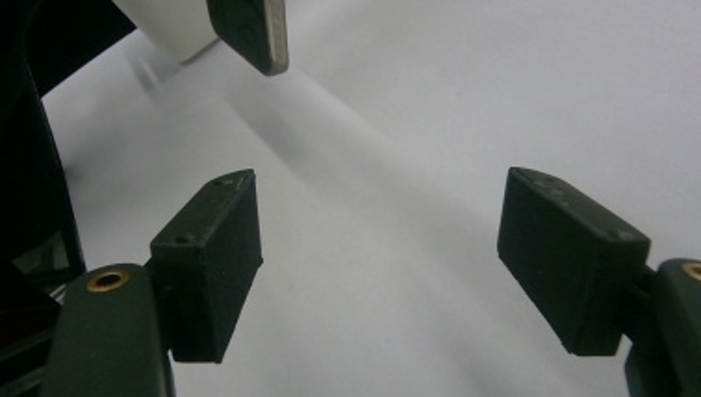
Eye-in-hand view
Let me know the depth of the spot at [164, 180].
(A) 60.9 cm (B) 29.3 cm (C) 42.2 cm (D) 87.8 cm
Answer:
B
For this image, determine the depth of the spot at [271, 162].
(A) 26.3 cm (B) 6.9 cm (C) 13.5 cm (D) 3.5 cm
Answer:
A
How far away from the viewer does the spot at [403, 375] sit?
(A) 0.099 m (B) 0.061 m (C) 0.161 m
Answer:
C
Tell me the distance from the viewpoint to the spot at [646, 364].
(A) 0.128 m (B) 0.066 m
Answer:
B
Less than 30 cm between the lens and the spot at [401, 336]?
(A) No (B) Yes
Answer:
B
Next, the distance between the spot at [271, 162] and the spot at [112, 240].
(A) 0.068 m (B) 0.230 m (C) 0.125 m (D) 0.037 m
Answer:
C
